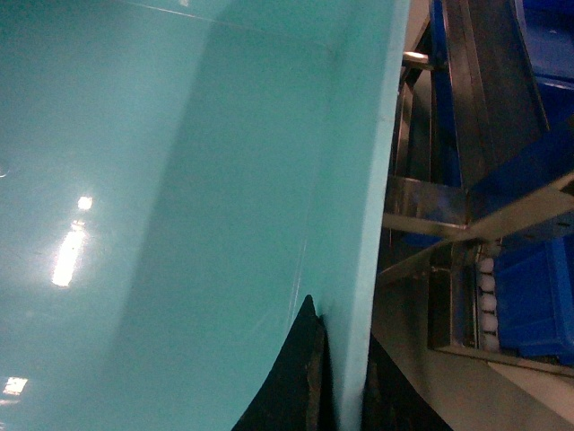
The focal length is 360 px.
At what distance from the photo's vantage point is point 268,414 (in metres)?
0.061

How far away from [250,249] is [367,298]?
10.4 centimetres

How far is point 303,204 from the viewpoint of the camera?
18.0 cm

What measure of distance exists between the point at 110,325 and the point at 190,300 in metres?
0.036

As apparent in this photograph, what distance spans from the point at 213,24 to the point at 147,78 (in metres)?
0.047

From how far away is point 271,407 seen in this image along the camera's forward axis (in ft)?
0.206

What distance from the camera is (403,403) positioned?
0.211 feet

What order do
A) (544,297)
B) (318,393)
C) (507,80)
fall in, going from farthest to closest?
(544,297) > (507,80) > (318,393)

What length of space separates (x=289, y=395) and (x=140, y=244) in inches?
5.05

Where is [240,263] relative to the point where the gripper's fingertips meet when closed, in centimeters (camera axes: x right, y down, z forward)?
(-3.4, -0.3, 7.1)

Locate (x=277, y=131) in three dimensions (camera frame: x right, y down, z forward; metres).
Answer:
(-0.009, -0.047, 0.189)

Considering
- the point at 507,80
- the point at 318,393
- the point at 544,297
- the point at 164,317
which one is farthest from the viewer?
the point at 544,297

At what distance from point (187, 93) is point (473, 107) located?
1.075 feet

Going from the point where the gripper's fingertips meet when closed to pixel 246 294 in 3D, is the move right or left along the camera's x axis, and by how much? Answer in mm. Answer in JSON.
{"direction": "left", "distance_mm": 31}

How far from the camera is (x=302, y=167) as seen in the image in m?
0.184

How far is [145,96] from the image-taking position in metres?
0.187

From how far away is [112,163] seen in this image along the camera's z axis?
0.582 ft

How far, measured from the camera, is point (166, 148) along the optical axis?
0.596 feet

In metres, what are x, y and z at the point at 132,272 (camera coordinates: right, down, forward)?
(-0.075, 0.024, 0.166)

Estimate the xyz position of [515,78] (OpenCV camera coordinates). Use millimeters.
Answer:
(227, -147, 369)

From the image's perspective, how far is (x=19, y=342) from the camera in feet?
0.509

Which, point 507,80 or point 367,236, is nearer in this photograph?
point 367,236

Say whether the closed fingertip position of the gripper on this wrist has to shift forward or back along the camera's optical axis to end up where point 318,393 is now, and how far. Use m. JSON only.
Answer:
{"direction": "back", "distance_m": 0.035}

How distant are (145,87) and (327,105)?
95 mm

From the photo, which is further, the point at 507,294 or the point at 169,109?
the point at 507,294

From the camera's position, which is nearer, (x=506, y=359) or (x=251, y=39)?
(x=251, y=39)

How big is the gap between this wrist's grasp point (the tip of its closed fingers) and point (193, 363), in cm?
8.9
